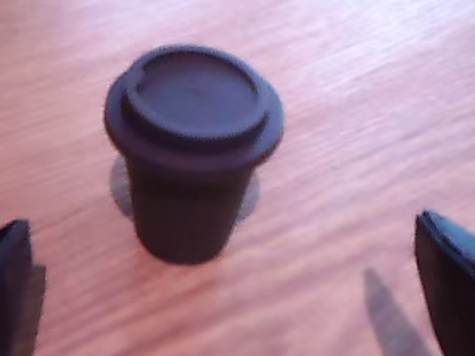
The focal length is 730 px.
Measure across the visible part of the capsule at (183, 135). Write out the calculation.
Real size ~ 4.6 cm
Edge pixels: (133, 230), (227, 54)
Size in pixels = sqrt((227 - 133)**2 + (230 - 54)**2) = 200 px
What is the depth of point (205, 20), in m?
0.245
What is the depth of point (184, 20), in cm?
24.4
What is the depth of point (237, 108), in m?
0.144
